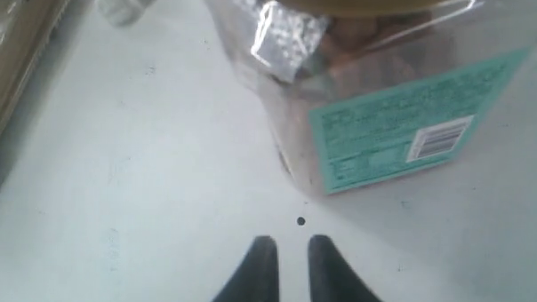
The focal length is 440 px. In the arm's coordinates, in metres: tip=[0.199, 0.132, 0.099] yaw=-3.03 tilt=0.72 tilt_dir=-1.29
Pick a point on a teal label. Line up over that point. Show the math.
Teal label: pixel (402, 130)
Spot straight below the gripper: (311, 292)
Offset right in the image ≈ 0.036 m
Offset up in the image ≈ 0.049 m
Image right, in the arm's axes = (cos(yaw), sin(yaw)) = (cos(-3.03), sin(-3.03)) = (-0.994, -0.111)
Image up, in the arm's axes = (-sin(yaw), cos(yaw)) = (0.111, -0.994)
Move = offset right × image right + offset up × image up = 0.036 × (-0.994, -0.111) + 0.049 × (0.111, -0.994) = (-0.030, -0.053) m
Target = tip + move = (0.199, 0.132) + (-0.030, -0.053) = (0.169, 0.079) m
Length of the move = √((-0.030)² + (-0.053)²) = 0.061 m
Already lined up (within 0.02 m)? 0.061 ≥ 0.02, so no
